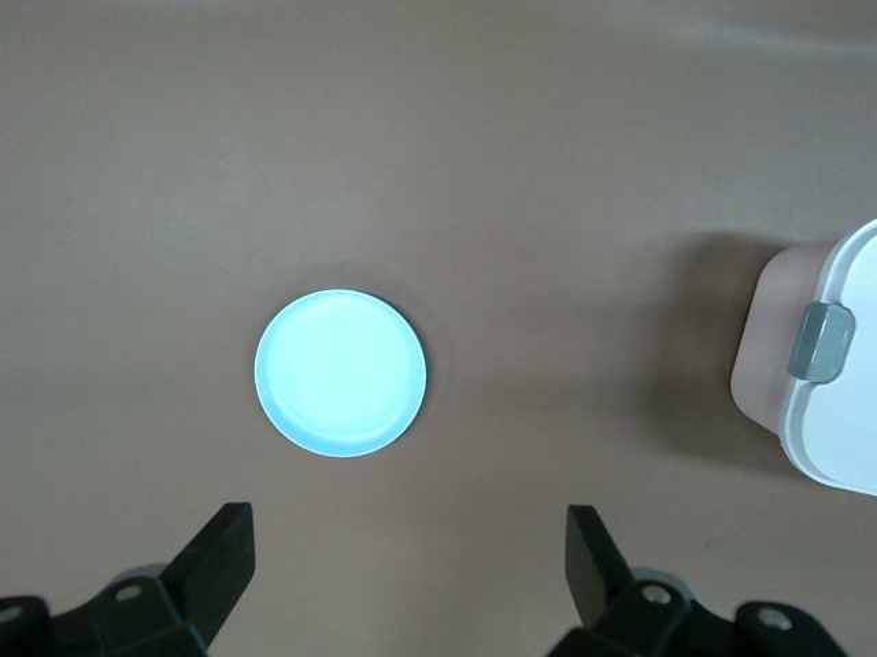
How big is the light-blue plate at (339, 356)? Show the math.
Physical size ≈ 18.6 cm
Opposite edges: (255, 372), (425, 372)
Size in pixels = 425 − 255 = 170 px
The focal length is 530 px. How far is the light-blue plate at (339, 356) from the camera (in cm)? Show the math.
Depth = focal length × physical size ÷ size in pixels = 530 × 18.6 ÷ 170 = 58.0 cm
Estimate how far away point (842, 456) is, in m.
0.446
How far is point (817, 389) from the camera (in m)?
0.438
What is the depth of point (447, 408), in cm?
60.1
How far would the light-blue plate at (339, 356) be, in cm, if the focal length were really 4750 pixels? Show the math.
Depth = focal length × physical size ÷ size in pixels = 4750 × 18.6 ÷ 170 = 519.7 cm
